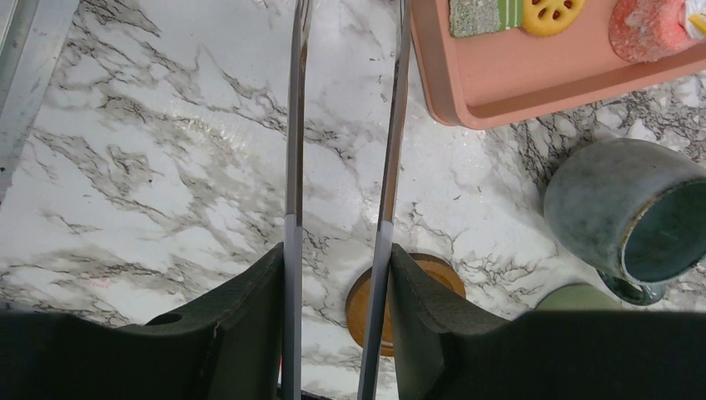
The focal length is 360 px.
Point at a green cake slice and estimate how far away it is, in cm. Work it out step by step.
Position in the image: (479, 16)
Endpoints: (450, 19), (522, 19)
Size in the image = 522 - 450 = 72 px
Actual size ≈ 4.0 cm
Depth = focal length * actual size / size in the image = 360 * 4.0 / 72 = 20.0 cm
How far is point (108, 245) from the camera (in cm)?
26.0
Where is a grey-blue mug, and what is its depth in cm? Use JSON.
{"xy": [626, 191], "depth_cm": 22.4}
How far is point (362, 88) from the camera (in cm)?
24.3
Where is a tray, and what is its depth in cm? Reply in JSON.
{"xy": [506, 77], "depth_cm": 23.6}
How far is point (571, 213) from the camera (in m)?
0.25
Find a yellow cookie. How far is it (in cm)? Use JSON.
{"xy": [540, 25], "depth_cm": 21.4}
